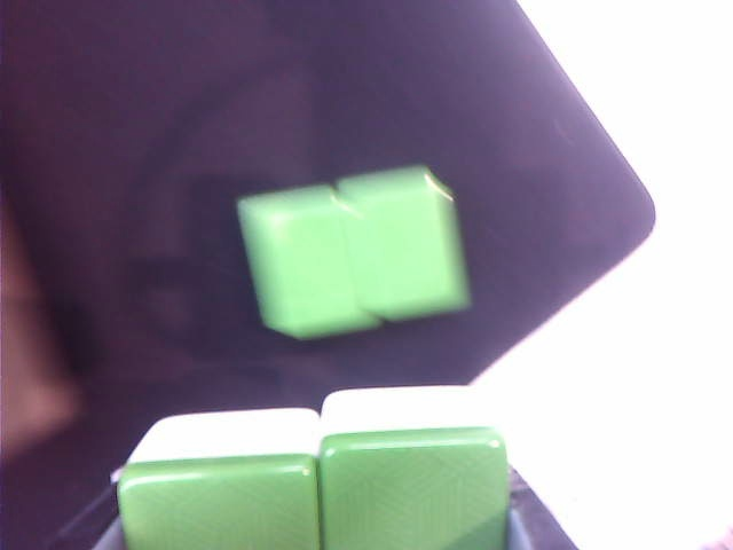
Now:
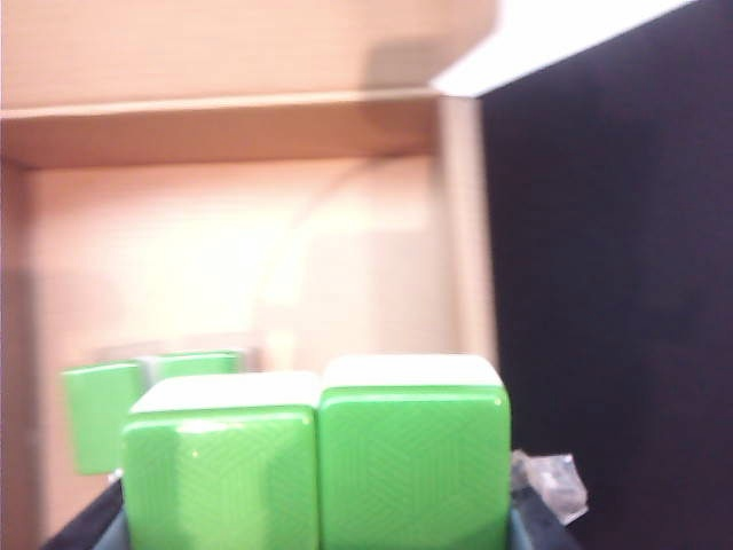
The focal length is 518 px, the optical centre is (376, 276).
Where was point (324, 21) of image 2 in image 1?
out of view
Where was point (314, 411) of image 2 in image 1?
moved
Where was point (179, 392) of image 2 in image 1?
on the gripper
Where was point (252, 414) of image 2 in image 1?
moved
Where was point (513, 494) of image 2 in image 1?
on the gripper
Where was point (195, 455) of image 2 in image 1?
moved
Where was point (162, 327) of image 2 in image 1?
out of view
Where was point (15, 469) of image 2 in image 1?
out of view
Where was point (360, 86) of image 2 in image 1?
out of view
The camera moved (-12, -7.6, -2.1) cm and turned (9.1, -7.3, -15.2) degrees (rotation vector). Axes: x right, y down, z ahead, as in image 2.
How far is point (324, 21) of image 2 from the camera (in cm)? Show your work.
Match in image 1: out of view, so can't triangulate
Depth: about 16.8 cm
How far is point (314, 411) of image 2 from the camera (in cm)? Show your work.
Match in image 1: it moved, so can't triangulate
Depth: about 8.3 cm
